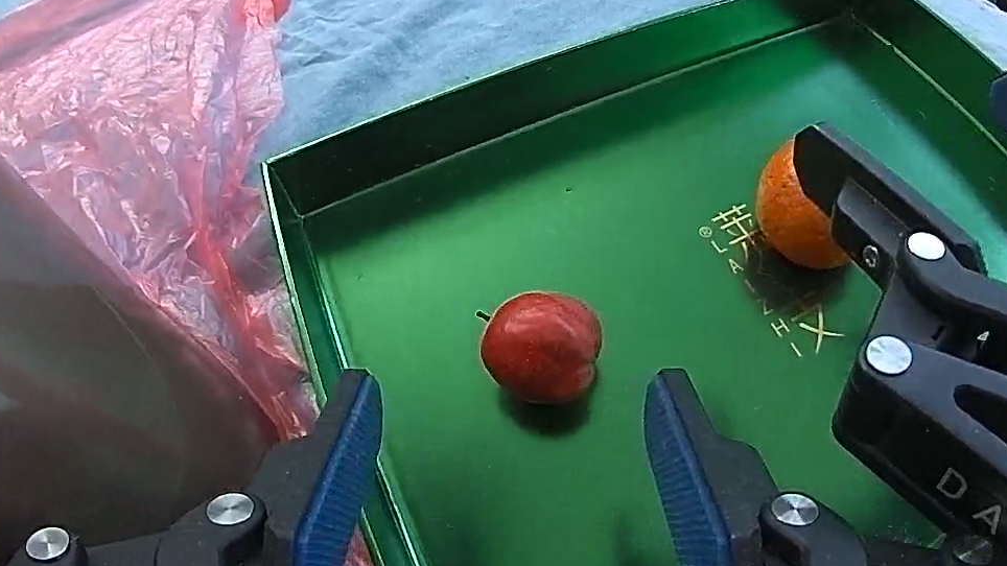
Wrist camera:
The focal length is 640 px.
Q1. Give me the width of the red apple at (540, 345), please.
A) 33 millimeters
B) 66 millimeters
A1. A)

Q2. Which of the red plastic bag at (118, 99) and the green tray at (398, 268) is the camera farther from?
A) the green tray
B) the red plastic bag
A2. B)

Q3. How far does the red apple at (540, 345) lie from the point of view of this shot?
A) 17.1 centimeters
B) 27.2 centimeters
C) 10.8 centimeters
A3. A)

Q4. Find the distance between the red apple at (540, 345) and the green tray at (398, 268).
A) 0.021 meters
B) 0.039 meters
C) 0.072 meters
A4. C)

